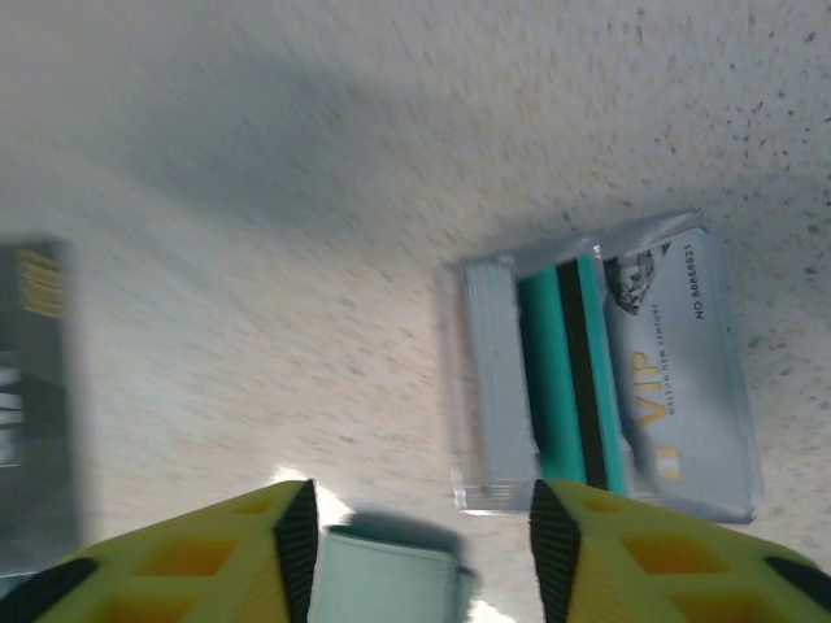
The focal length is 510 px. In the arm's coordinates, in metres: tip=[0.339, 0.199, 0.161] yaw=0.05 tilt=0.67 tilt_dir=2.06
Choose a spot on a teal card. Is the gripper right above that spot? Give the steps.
Teal card: at (551, 377)
Going straight down, the gripper lands at: (509, 446)
Gap right in the picture ≈ 0.014 m
Gap up in the picture ≈ 0.025 m
Picture right, in the arm's axes = (cos(yaw), sin(yaw)) = (cos(0.05), sin(0.05)) = (0.999, 0.050)
Picture up, in the arm's axes = (-sin(yaw), cos(yaw)) = (-0.050, 0.999)
Move = gap right × picture right + gap up × picture up = 0.014 × (0.999, 0.050) + 0.025 × (-0.050, 0.999) = (0.013, 0.026) m
Target = tip + move = (0.339, 0.199) + (0.013, 0.026) = (0.352, 0.225) m
Distance to move = √(0.013² + 0.026²) = 0.029 m
Lined up (within 0.02 m)? 0.029 ≥ 0.02, so no
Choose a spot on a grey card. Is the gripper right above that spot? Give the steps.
Grey card: at (674, 377)
Going straight down, the gripper lands at: (509, 446)
Gap right in the picture ≈ 0.055 m
Gap up in the picture ≈ 0.024 m
Picture right, in the arm's axes = (cos(yaw), sin(yaw)) = (cos(0.05), sin(0.05)) = (0.999, 0.050)
Picture up, in the arm's axes = (-sin(yaw), cos(yaw)) = (-0.050, 0.999)
Move = gap right × picture right + gap up × picture up = 0.055 × (0.999, 0.050) + 0.024 × (-0.050, 0.999) = (0.054, 0.027) m
Target = tip + move = (0.339, 0.199) + (0.054, 0.027) = (0.393, 0.226) m
Distance to move = √(0.054² + 0.027²) = 0.060 m
Lined up (within 0.02 m)? 0.060 ≥ 0.02, so no
